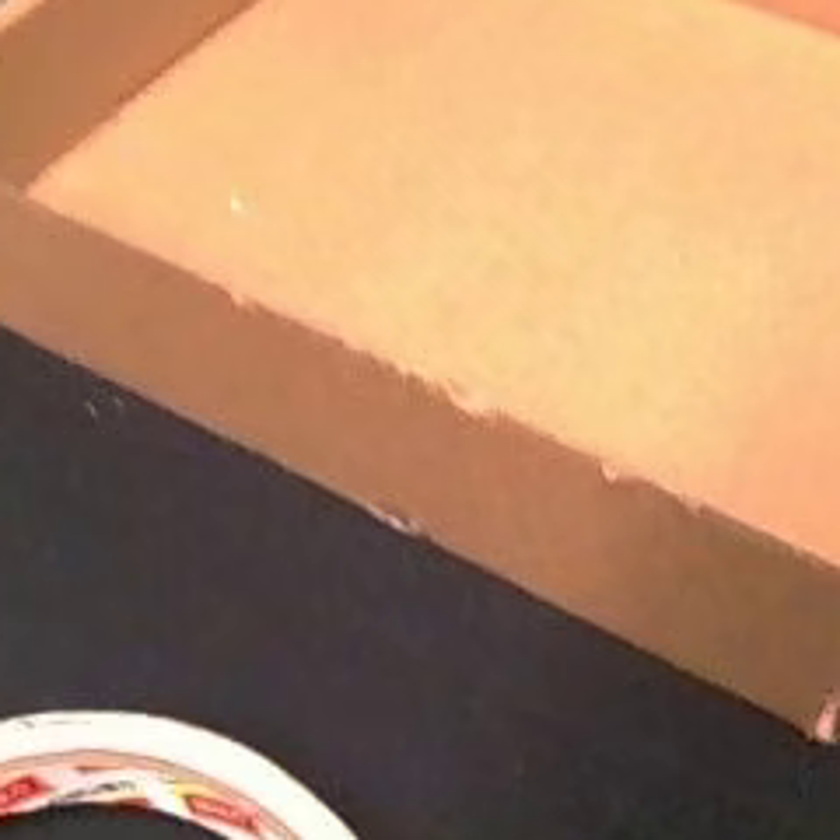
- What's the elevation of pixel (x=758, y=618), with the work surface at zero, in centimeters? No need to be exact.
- 2 centimetres
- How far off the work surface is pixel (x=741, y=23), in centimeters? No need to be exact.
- 0 centimetres
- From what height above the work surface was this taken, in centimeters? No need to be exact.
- 19 centimetres
